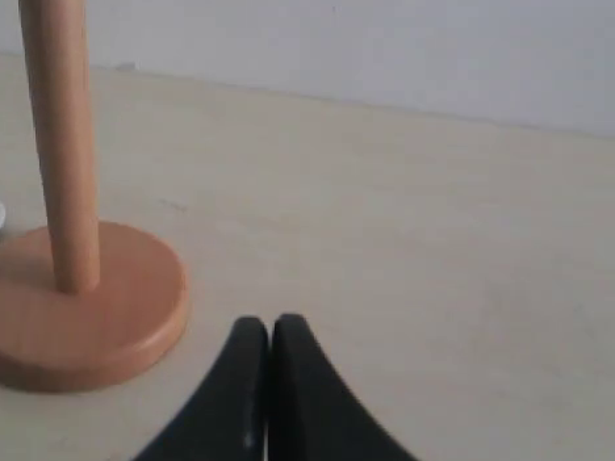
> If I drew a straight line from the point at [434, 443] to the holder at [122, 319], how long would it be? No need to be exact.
~174 mm
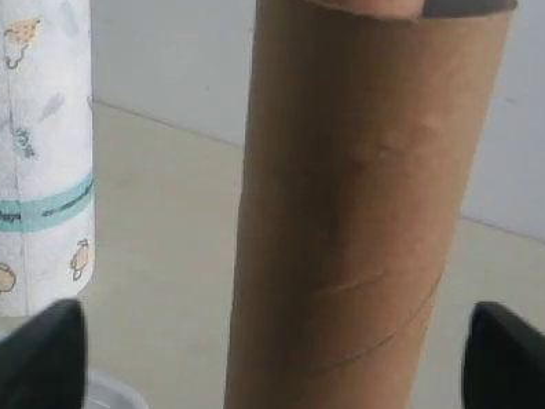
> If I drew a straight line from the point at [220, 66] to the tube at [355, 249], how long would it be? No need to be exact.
~452 mm
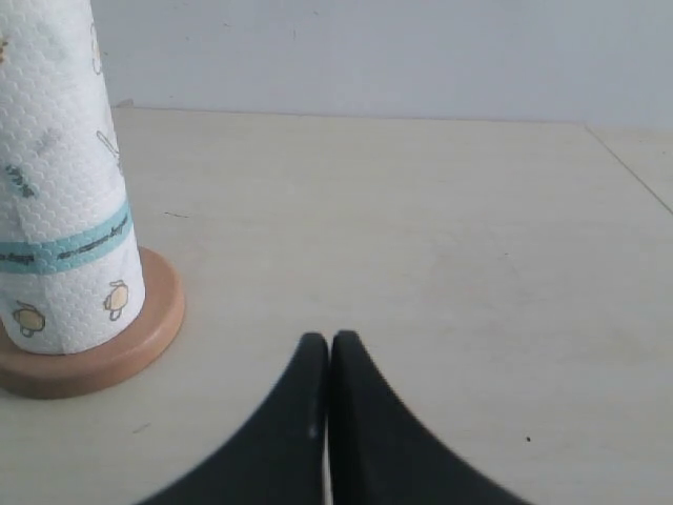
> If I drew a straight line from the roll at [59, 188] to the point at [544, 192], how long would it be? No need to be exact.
~446 mm
